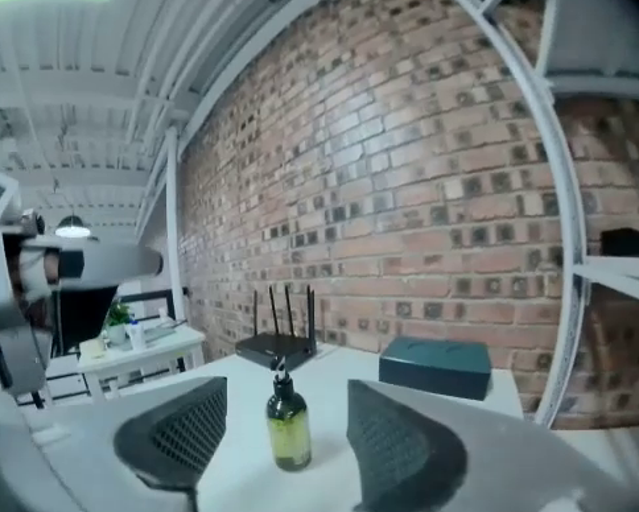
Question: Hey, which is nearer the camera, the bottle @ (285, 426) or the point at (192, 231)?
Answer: bottle @ (285, 426)

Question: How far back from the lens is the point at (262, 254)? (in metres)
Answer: 0.904

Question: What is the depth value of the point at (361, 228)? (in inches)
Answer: 24.3

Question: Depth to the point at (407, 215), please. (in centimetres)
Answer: 53.7

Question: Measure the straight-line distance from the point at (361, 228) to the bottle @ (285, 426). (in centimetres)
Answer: 54.2

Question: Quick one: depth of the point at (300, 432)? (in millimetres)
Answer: 199

